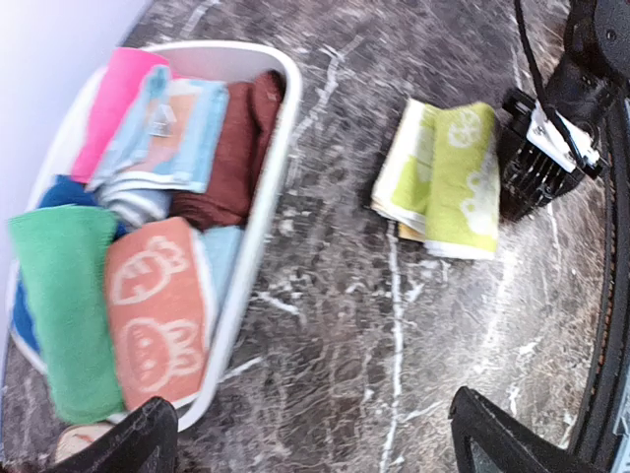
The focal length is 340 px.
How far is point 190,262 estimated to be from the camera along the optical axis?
234 millimetres

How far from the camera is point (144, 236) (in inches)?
8.92

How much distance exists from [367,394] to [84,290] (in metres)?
0.24

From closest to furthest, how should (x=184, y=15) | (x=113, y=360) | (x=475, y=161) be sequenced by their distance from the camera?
(x=113, y=360), (x=475, y=161), (x=184, y=15)

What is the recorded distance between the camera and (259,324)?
29.8 cm

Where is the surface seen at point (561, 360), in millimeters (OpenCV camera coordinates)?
(240, 115, 241)

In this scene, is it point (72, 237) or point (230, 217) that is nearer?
point (72, 237)

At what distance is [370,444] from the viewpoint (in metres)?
0.26

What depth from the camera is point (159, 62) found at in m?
0.29

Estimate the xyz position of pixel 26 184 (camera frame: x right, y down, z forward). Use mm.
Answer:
(-412, -78, 373)

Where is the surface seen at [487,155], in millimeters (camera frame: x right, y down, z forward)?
(143, -65, 235)

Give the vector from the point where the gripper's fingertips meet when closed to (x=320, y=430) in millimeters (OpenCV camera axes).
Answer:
(10, 116, 174)

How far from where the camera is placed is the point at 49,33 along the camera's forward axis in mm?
327

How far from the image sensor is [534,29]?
32.8 cm

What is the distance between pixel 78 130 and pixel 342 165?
297mm

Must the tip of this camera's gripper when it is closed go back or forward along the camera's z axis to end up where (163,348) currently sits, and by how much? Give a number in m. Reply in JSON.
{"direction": "forward", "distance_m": 0.107}

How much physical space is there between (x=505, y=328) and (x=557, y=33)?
41.2 centimetres

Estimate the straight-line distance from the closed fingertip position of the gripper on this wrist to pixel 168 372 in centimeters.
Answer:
14.2

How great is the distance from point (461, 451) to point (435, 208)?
20.1 centimetres

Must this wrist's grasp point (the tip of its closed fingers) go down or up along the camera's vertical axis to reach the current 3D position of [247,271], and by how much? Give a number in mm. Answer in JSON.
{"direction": "up", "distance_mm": 31}

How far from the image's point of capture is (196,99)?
0.26 m

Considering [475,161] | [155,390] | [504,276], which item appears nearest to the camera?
[155,390]

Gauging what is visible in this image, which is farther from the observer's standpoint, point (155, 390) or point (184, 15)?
point (184, 15)

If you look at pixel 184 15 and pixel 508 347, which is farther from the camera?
pixel 184 15

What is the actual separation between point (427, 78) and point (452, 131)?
0.12 metres

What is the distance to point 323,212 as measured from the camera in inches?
12.36

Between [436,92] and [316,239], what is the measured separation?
20.8 cm
